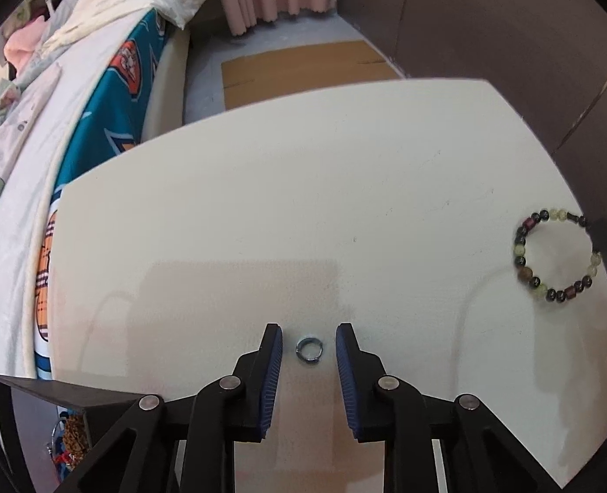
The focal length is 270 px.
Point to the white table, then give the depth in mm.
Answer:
(305, 220), 150 mm

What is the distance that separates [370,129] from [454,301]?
4.95 inches

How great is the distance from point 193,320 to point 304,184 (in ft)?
0.329

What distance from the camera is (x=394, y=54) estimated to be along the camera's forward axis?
880 millimetres

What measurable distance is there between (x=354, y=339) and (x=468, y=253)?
0.091 meters

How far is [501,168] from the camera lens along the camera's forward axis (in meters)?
0.159

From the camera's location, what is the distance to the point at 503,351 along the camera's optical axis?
4.51 inches

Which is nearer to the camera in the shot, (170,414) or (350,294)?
(170,414)

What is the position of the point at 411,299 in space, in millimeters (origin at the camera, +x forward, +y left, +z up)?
(131, -56, -27)

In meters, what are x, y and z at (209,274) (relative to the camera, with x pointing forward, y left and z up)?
(0.141, 0.051, -0.015)

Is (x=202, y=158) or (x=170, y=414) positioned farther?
(x=202, y=158)

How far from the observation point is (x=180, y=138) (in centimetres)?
18.3

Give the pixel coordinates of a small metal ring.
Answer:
[310, 348]

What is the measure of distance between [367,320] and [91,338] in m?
0.172

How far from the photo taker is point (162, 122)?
0.512 metres

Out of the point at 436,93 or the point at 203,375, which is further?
the point at 436,93

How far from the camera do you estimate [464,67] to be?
56.2 centimetres

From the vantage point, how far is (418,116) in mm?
179

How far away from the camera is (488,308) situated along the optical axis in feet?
0.409

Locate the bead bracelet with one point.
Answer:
(555, 255)
